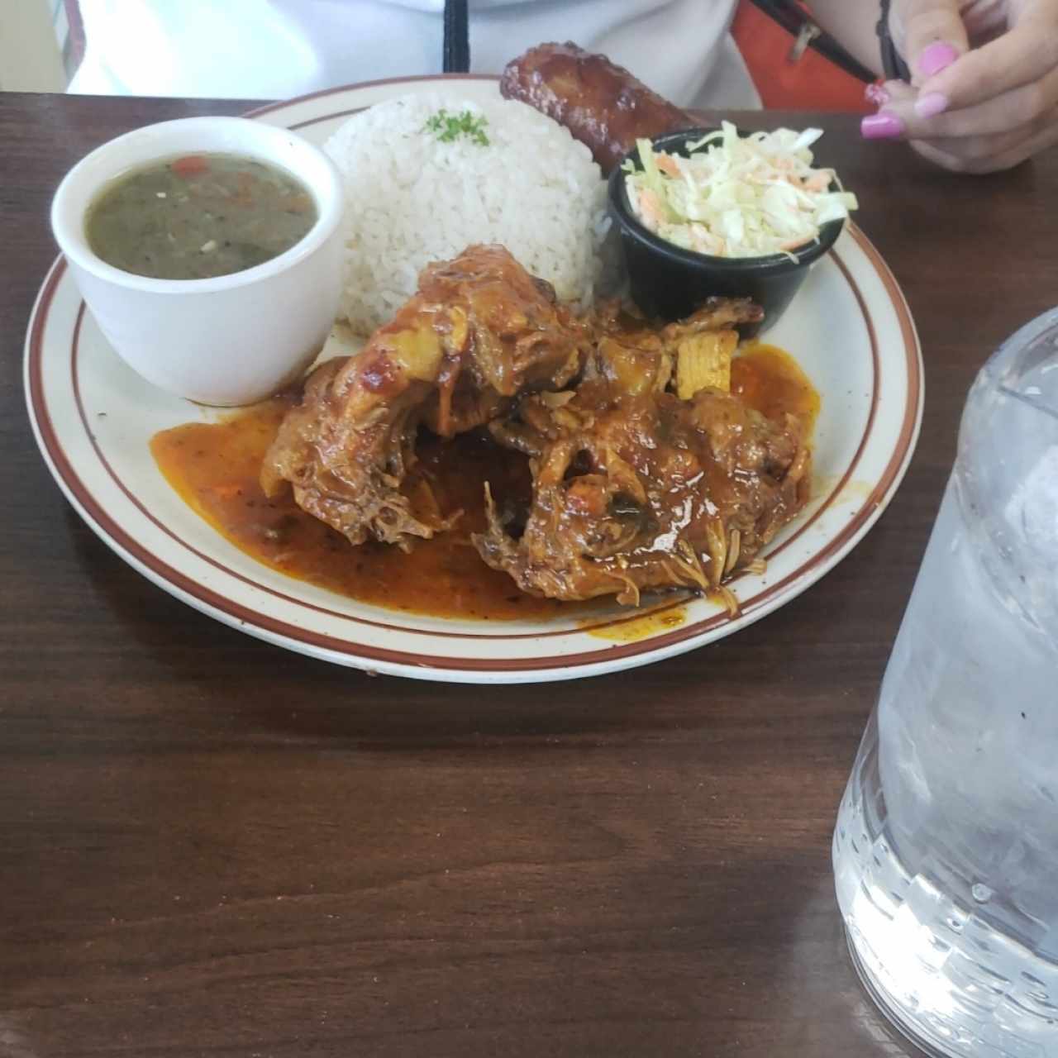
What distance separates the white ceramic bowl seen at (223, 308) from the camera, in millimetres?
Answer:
The camera is 497 mm from the white ceramic bowl seen at (223, 308).
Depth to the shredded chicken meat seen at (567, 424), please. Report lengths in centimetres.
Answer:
49.9 cm or so.
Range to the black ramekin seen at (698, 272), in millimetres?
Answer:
Its depth is about 557 mm.
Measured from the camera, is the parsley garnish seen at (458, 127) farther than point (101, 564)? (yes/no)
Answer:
yes
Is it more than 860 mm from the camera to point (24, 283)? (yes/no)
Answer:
no
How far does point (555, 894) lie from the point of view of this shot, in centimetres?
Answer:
Around 42.7 cm.
